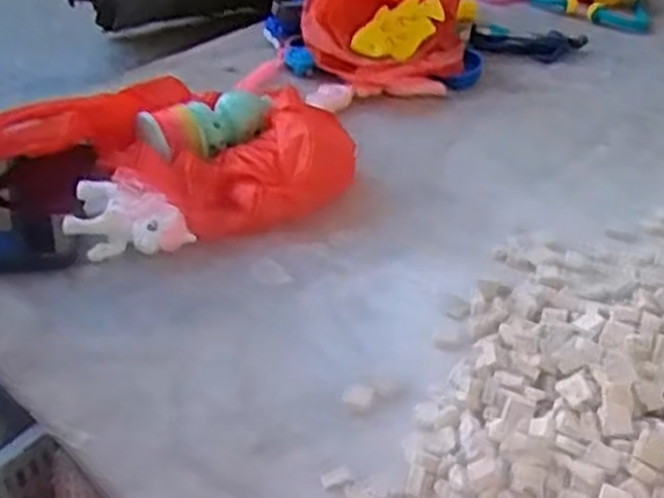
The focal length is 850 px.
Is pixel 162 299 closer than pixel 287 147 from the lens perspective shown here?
Yes

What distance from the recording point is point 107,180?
621 mm

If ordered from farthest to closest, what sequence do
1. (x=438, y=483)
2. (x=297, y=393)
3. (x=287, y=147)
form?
(x=287, y=147) → (x=297, y=393) → (x=438, y=483)

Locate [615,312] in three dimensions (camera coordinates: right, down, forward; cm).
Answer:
(16.6, 3.7, 49.6)

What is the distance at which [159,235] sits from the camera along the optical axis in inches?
22.63

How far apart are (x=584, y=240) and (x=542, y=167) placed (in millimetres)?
93

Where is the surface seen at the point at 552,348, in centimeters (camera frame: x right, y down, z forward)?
(12.6, 5.7, 48.8)

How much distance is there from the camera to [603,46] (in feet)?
2.980

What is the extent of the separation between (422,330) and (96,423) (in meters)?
0.206

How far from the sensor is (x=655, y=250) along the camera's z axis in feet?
1.965

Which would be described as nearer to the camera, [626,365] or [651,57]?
[626,365]

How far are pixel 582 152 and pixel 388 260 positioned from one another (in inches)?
8.74

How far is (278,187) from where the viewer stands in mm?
608

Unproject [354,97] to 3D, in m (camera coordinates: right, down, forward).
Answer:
(0.020, -0.136, 0.771)

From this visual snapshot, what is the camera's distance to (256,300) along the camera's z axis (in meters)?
0.562

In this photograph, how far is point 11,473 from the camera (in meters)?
0.863

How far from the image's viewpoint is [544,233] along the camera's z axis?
2.088 feet

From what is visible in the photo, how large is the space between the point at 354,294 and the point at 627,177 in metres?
0.268

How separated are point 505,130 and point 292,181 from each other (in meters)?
0.228

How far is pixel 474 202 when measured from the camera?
2.161ft

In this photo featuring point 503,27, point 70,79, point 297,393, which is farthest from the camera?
point 70,79

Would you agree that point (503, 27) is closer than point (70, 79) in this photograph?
Yes

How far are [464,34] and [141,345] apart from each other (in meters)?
0.509
